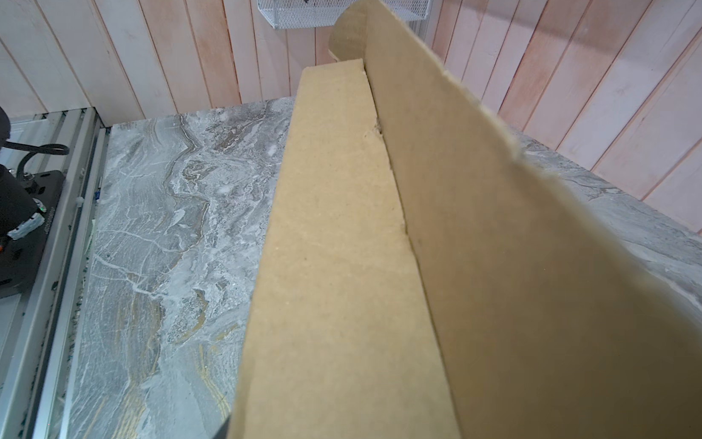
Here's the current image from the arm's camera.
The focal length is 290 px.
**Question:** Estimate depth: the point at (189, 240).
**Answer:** 32.9 cm

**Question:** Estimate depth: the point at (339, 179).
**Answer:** 11.3 cm

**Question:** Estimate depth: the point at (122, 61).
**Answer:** 52.2 cm

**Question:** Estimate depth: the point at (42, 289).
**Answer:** 27.5 cm

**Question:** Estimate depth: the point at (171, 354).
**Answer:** 24.0 cm

